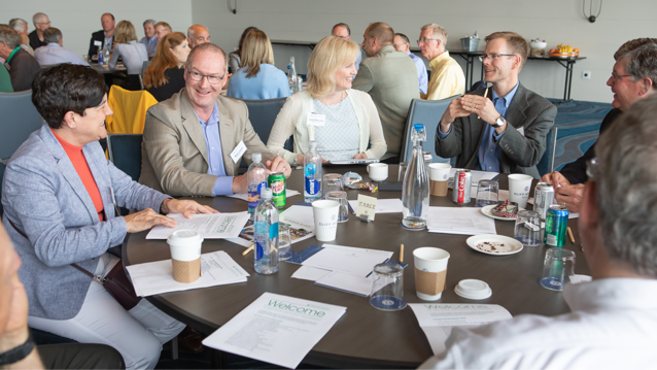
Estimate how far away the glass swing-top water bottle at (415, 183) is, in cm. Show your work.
Endpoints: (417, 123), (414, 229)
True size ≈ 38.9 cm
Size in pixels = √((417 - 414)² + (229 - 123)²) = 106 px
Focal length ≈ 490 px
Depth = focal length × true size / size in pixels = 490 × 38.9 / 106 = 179.8 cm
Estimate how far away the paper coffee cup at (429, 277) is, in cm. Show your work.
Endpoints: (431, 246), (431, 300)
True size ≈ 13.5 cm
Size in pixels = 300 - 246 = 54 px
Depth = focal length × true size / size in pixels = 490 × 13.5 / 54 = 122.5 cm
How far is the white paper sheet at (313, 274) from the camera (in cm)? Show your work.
Endpoints: (291, 277), (331, 270)
True size ≈ 11.5 cm
Size in pixels = √((331 - 291)² + (277 - 270)²) = 41 px
Depth = focal length × true size / size in pixels = 490 × 11.5 / 41 = 137.4 cm
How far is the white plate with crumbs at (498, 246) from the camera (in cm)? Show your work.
Endpoints: (466, 243), (523, 246)
True size ≈ 18.2 cm
Size in pixels = √((523 - 466)² + (246 - 243)²) = 57 px
Depth = focal length × true size / size in pixels = 490 × 18.2 / 57 = 156.5 cm
